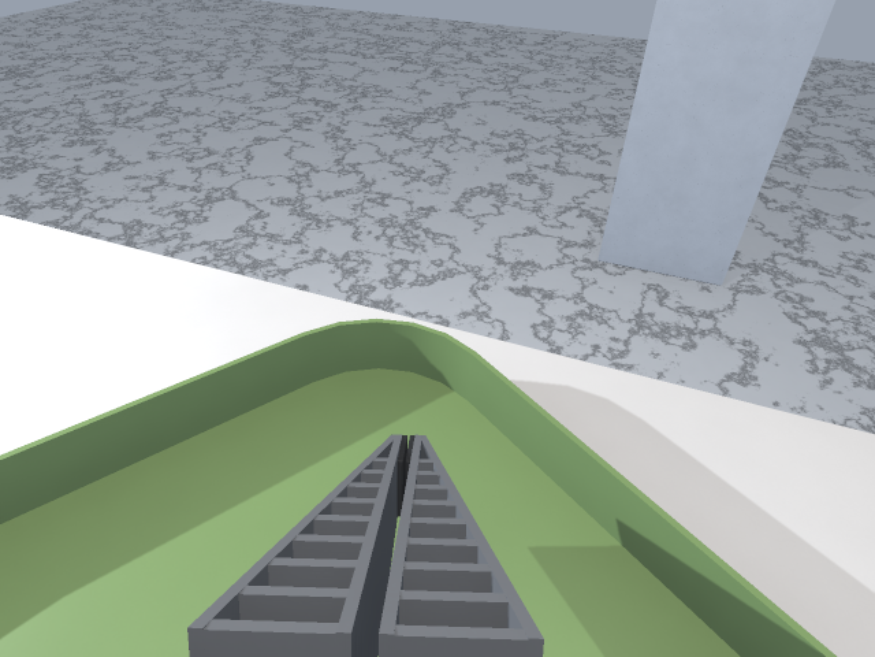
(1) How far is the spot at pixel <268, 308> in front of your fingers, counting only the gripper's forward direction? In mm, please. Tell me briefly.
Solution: 113 mm in the pointing direction.
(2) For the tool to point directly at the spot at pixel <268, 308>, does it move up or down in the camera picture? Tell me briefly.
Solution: Up.
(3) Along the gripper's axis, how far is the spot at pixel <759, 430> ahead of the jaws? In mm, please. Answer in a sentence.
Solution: That'd be 52 mm.
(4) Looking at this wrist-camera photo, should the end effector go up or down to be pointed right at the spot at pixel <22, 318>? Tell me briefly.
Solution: Needs to go up.
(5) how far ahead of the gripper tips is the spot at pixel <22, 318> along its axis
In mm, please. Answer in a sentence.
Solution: The spot at pixel <22, 318> is 101 mm ahead.
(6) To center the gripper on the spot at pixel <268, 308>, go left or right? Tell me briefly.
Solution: Left!
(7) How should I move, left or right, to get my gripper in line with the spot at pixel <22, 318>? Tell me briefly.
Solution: My answer: left.
